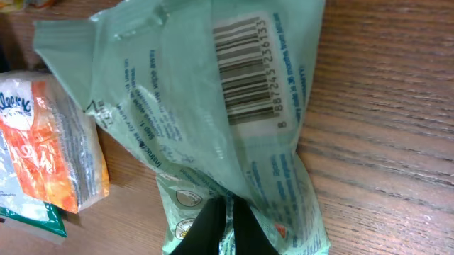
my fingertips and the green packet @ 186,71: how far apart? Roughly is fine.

6 centimetres.

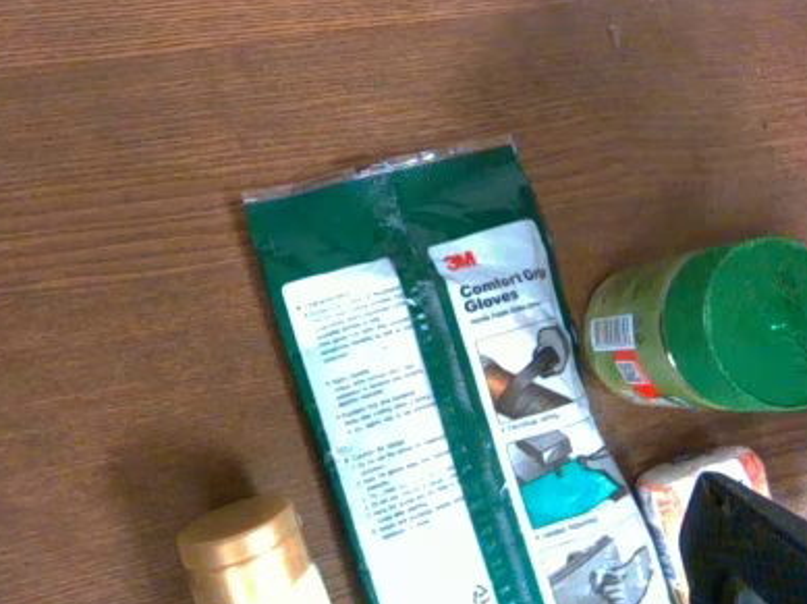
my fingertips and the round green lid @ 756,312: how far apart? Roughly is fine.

23 centimetres.

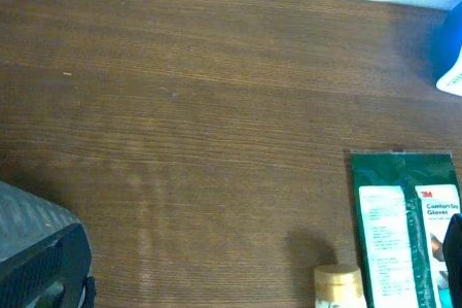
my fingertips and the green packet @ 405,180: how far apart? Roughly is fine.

36 centimetres.

